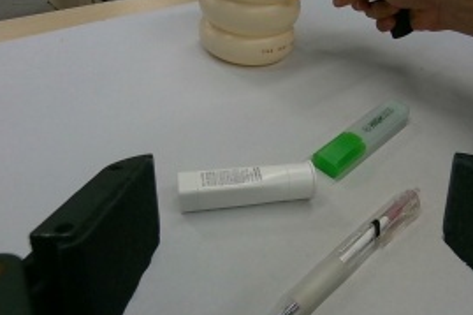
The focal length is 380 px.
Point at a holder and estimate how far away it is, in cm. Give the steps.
Position in the image: (248, 0)
Endpoints: (199, 3), (299, 3)
Apparent span = 299 - 199 = 100 px
Real span ~ 9.8 cm
Depth = focal length * real span / apparent span = 380 * 9.8 / 100 = 37.2 cm
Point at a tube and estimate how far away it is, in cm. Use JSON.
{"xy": [245, 185], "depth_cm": 24.0}
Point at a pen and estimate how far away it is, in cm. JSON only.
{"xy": [349, 257], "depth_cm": 23.2}
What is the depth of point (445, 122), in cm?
36.1
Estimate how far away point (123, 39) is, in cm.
40.6
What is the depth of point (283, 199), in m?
0.253
